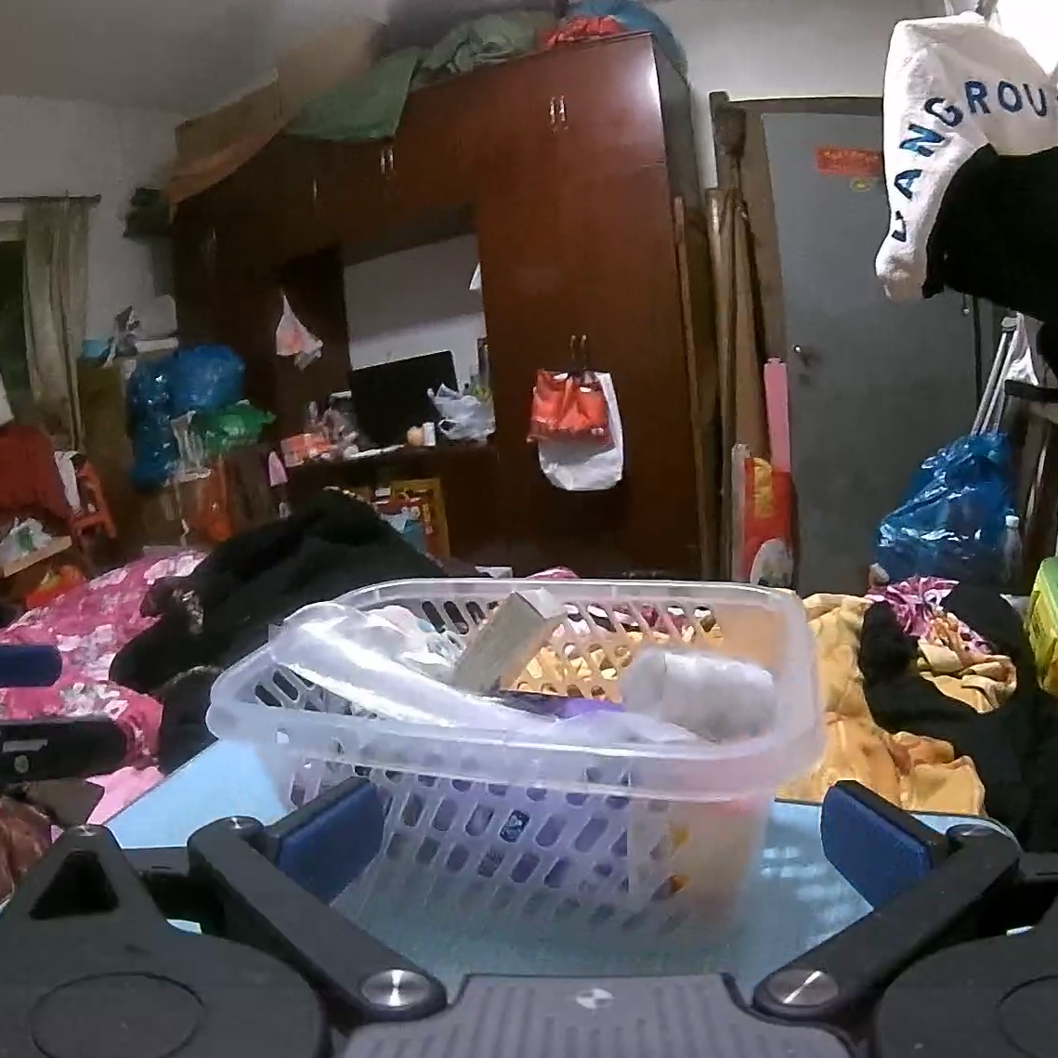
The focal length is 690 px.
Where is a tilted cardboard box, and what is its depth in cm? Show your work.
Pixel: (511, 637)
Edges: (483, 625), (529, 661)
Span in pixels = sqrt((529 - 483)^2 + (661 - 625)^2) = 58 px
Actual span: about 3.1 cm
Depth = focal length * actual span / span in pixels = 690 * 3.1 / 58 = 36.9 cm
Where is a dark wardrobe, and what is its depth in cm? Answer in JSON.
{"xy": [585, 280], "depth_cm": 232.8}
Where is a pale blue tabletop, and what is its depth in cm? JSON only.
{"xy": [808, 893], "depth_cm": 33.3}
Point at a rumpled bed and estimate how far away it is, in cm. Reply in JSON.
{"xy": [93, 633], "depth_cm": 147.1}
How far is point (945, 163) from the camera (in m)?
0.86
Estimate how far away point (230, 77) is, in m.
2.44
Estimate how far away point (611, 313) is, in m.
2.35
